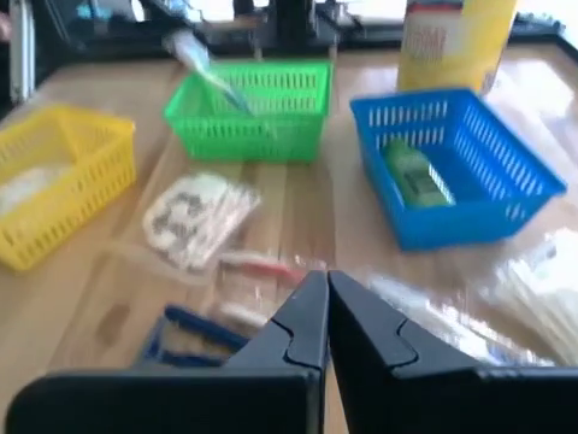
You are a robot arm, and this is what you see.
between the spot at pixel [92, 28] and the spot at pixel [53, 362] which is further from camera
The spot at pixel [92, 28].

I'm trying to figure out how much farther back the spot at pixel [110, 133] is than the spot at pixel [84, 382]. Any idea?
32.0 centimetres.

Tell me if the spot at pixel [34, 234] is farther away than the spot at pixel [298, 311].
Yes.

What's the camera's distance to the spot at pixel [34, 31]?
54.6 centimetres.

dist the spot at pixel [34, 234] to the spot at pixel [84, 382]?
31.1 centimetres.

